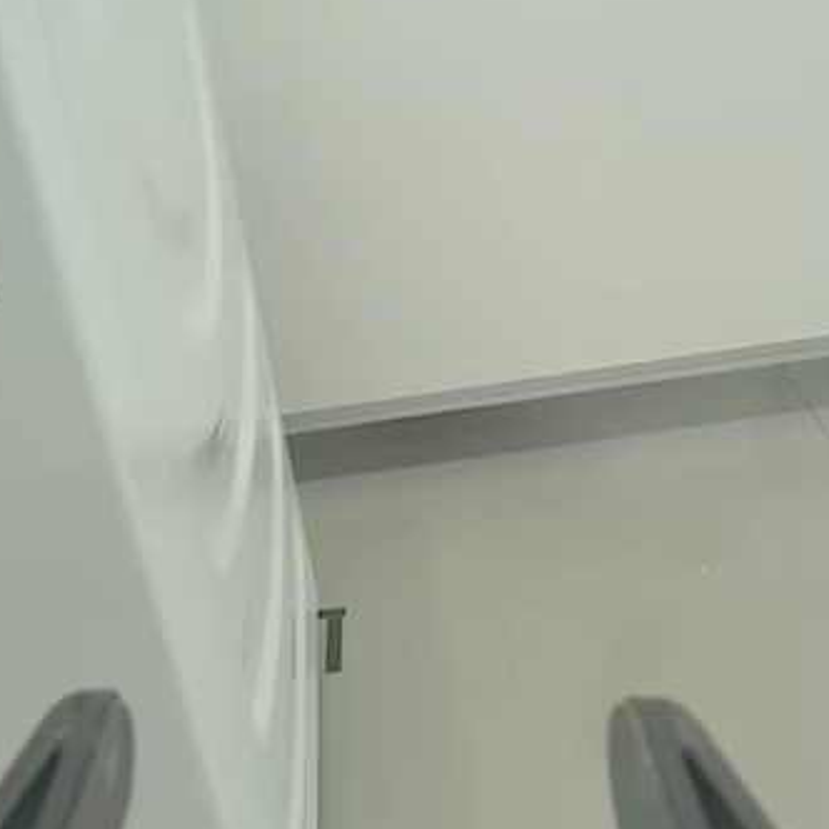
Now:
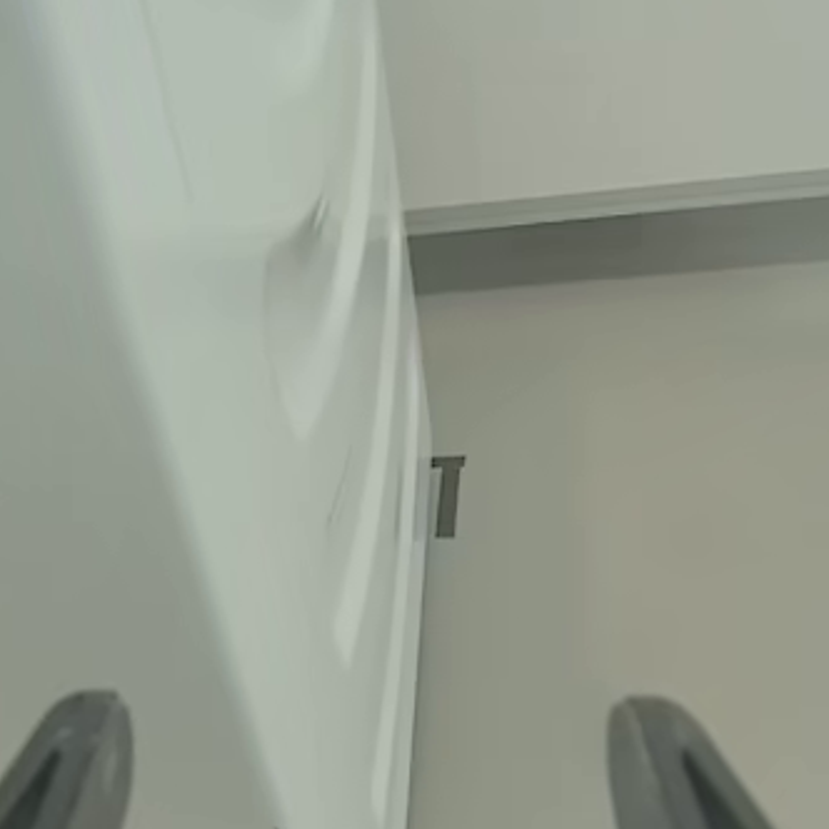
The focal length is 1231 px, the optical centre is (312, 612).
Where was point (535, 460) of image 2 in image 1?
[403, 606]
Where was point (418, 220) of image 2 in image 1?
[292, 422]
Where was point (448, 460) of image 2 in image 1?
[332, 611]
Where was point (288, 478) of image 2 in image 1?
[216, 606]
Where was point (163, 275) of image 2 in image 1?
[142, 472]
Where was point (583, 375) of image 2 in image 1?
[438, 537]
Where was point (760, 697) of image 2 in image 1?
[590, 776]
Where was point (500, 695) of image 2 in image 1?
[386, 792]
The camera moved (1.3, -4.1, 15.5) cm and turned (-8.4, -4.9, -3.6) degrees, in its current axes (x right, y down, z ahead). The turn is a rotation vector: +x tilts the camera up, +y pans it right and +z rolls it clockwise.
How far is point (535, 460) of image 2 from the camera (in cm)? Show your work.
Match in image 1: (403, 606)
Lens distortion: small
With the camera's turn undone = (403, 606) rotated by (8.4, 4.9, 3.6) degrees = (518, 432)
Parallax in y = 432 - 460 = -28 px
Pixels from centre = 432 - 612 = -180 px
Depth = (focal length * move down - pixels from centre * move ahead) / parallax = (1231 * (-4.1) - (-180) * 15.5) / (-28) = (-5047.1 - (-2790)) / (-28) = -2257.1 / (-28) = 80.6 cm
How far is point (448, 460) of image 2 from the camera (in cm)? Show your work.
Match in image 1: (332, 611)
Lens distortion: small
With the camera's turn undone = (332, 611) rotated by (8.4, 4.9, 3.6) degrees = (444, 433)
Parallax in y = 433 - 460 = -27 px
Pixels from centre = 433 - 612 = -179 px
Depth = (focal length * move down - pixels from centre * move ahead) / parallax = (1231 * (-4.1) - (-179) * 15.5) / (-27) = (-5047.1 - (-2774.5)) / (-27) = -2272.6 / (-27) = 84.2 cm
